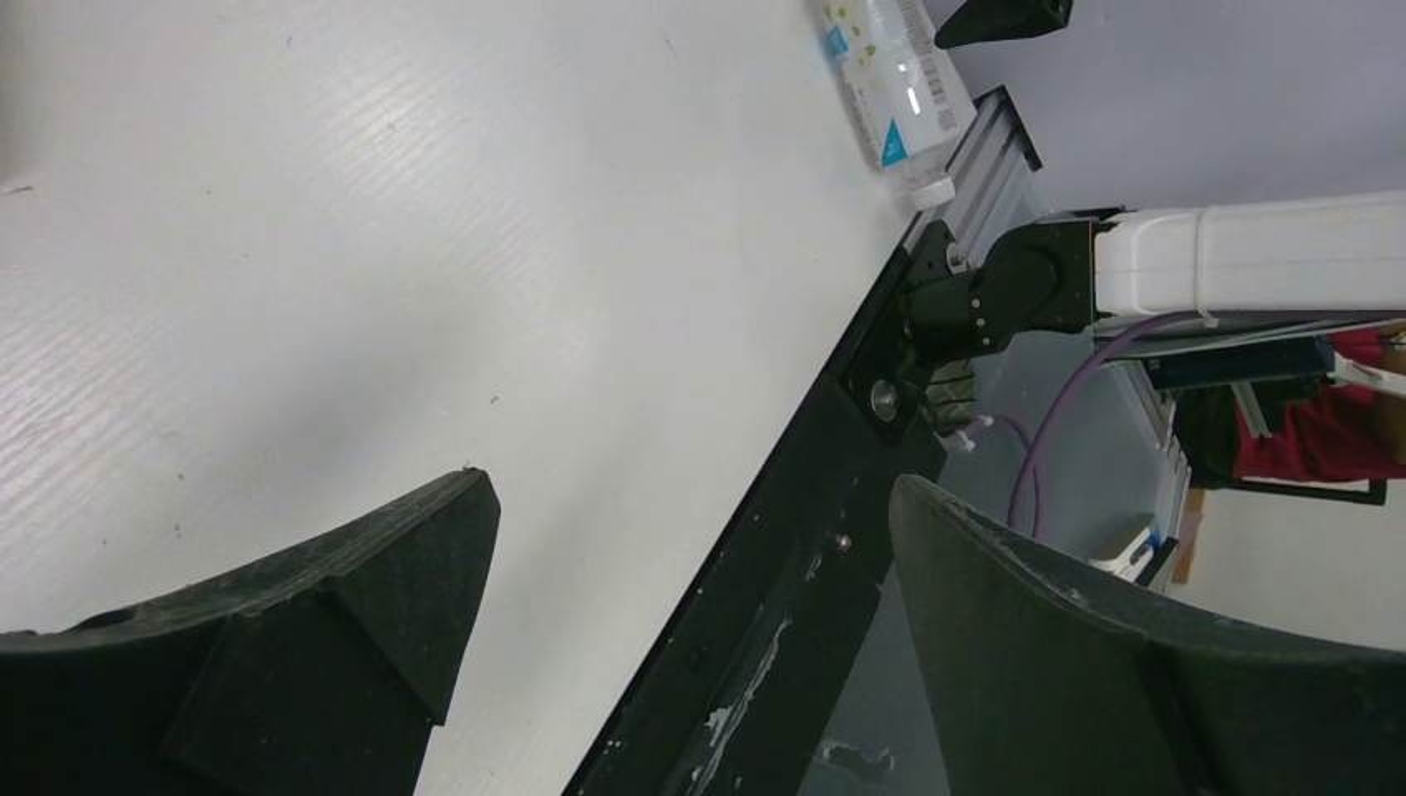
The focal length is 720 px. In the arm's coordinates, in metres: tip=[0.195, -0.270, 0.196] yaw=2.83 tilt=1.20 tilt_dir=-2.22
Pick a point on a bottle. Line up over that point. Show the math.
Bottle: pixel (906, 92)
Where the gripper would land: (403, 509)
Error right in the image ≈ 0.289 m
Error up in the image ≈ 0.291 m
Image right, in the arm's axes = (cos(yaw), sin(yaw)) = (cos(2.83), sin(2.83)) = (-0.952, 0.307)
Image up, in the arm's axes = (-sin(yaw), cos(yaw)) = (-0.307, -0.952)
Move = error right * image right + error up * image up = 0.289 * (-0.952, 0.307) + 0.291 * (-0.307, -0.952) = (-0.364, -0.188) m
Target = tip + move = (0.195, -0.270) + (-0.364, -0.188) = (-0.169, -0.458) m
Distance to move = sqrt((-0.364)^2 + (-0.188)^2) = 0.410 m
Already lined up (within 0.02 m)? 0.410 >= 0.02, so no
